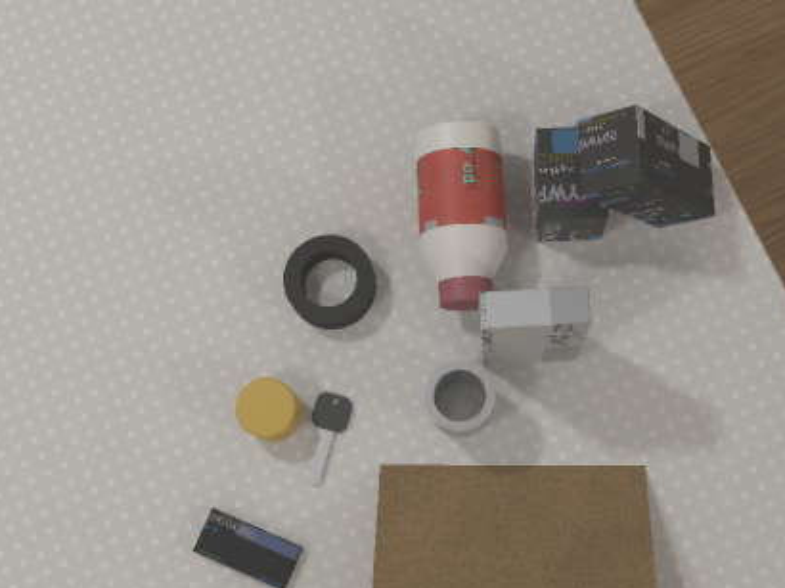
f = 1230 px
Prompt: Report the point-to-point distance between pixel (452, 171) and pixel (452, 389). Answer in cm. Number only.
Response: 12.2

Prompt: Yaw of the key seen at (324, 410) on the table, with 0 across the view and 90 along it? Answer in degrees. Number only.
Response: 74

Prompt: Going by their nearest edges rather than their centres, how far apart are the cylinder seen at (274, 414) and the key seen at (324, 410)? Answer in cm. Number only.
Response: 0.6

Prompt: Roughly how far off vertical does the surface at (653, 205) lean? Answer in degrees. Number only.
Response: 0

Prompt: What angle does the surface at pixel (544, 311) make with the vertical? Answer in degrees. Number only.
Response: 90

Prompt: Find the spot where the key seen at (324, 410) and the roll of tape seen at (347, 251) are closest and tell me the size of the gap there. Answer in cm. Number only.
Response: 3.6

